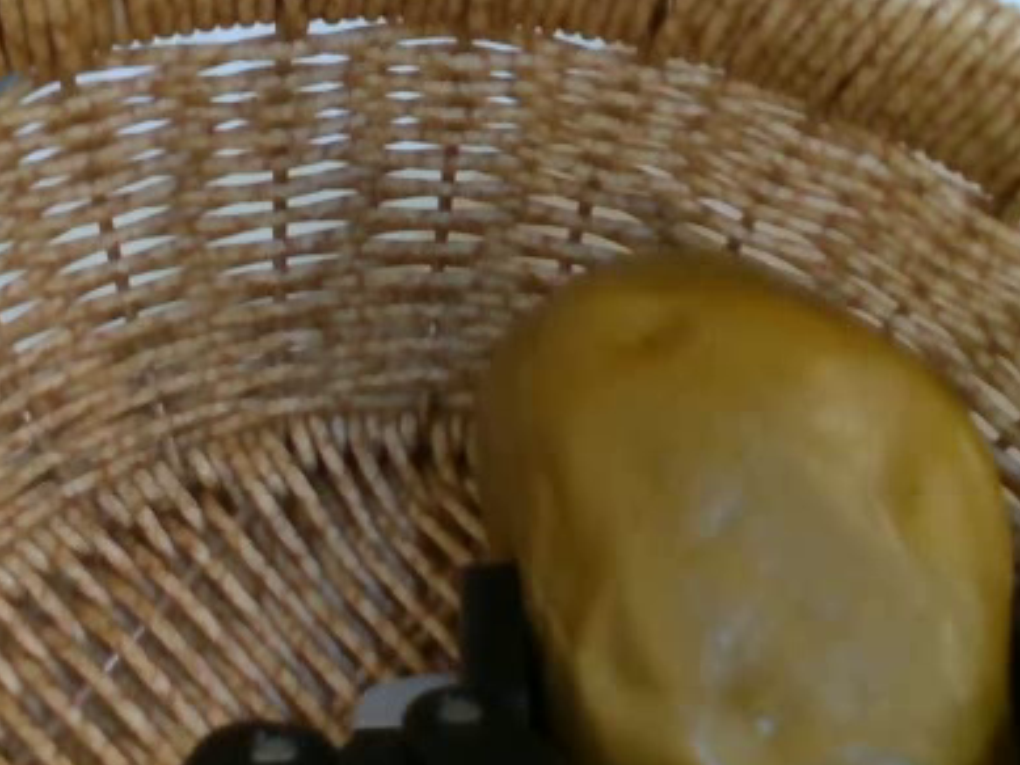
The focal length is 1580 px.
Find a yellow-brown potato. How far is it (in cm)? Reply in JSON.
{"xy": [748, 512], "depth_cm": 15.8}
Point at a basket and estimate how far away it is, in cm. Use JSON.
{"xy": [38, 436], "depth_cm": 22.4}
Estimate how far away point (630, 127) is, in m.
0.21
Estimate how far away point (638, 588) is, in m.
0.16
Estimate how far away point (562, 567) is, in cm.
16.3
